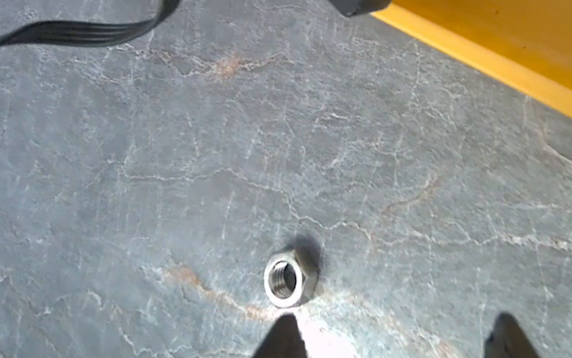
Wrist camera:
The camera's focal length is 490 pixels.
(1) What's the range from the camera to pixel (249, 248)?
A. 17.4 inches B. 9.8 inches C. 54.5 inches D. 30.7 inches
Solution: B
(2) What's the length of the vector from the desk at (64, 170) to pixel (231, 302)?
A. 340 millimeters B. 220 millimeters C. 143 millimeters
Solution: C
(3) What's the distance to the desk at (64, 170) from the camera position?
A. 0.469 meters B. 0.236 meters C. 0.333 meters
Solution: C
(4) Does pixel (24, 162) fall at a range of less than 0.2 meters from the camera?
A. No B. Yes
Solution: A
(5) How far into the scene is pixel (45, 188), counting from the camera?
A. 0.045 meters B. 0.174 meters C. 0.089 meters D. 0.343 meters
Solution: D
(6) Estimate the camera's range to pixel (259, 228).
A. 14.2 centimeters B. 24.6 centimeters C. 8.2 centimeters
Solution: B
